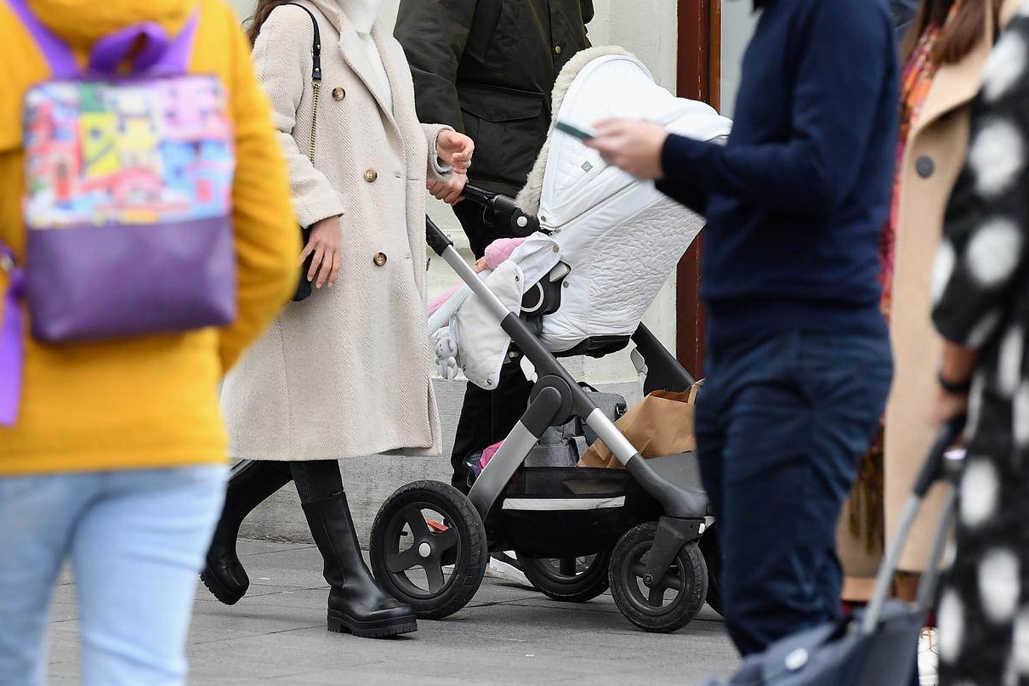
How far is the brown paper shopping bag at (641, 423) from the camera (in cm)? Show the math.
Edges: (578, 462), (694, 435)
True size: about 33.2 cm
Size in the image = sqrt((694 - 578)^2 + (462 - 435)^2) = 119 px
Focal length: about 4340 px
Distance from the camera = focal length * true size / size in the image = 4340 * 33.2 / 119 = 1210.8 cm
